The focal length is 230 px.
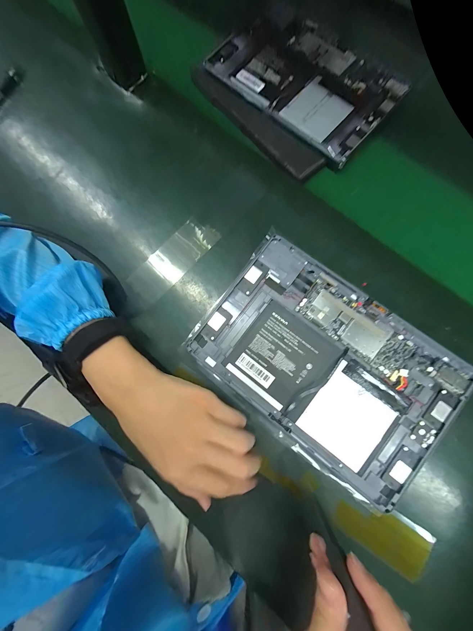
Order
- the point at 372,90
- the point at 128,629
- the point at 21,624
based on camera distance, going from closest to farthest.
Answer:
the point at 21,624, the point at 128,629, the point at 372,90

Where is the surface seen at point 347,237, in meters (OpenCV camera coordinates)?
(0.137, -0.096, 0.286)

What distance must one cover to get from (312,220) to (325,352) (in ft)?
0.546

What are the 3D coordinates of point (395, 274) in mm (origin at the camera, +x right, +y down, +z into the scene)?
(182, -47, 267)

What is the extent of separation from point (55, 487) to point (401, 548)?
34.0cm

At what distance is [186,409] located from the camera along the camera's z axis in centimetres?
20.2

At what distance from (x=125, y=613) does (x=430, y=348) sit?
0.375 meters

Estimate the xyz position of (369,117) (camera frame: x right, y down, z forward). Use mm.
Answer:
(182, -270, 316)

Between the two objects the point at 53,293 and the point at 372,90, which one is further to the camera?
the point at 372,90

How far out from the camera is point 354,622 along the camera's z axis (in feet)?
0.490

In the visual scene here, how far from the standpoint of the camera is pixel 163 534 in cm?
30.8

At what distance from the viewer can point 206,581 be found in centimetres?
30.2

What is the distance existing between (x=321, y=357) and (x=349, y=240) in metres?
0.151

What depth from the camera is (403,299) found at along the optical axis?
27.5cm

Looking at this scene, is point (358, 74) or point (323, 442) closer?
point (323, 442)

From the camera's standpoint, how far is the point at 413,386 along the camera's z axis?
236 mm

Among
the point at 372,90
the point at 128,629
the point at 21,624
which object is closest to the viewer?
the point at 21,624

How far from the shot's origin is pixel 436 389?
0.234 m

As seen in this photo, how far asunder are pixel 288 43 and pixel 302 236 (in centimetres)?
30.7

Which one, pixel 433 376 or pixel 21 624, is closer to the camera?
pixel 21 624

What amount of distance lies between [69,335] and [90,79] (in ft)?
1.460

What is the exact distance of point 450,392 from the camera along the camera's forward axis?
233 mm

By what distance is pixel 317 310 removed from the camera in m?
0.253
